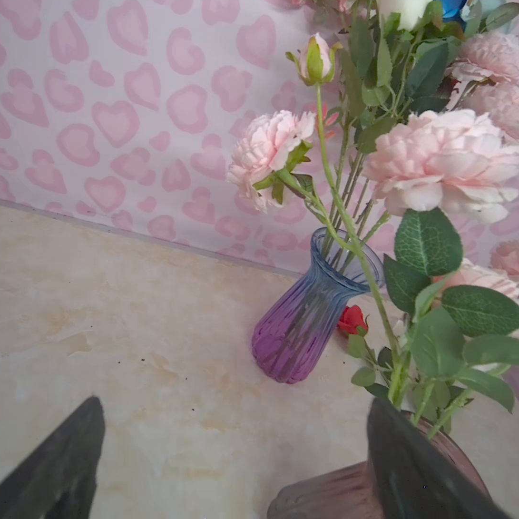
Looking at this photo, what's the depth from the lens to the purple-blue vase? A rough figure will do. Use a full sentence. The purple-blue vase has a depth from the camera of 45cm.
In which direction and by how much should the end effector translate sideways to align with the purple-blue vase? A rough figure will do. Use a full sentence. The arm's lateral step to align the jaws with the purple-blue vase is 9cm right.
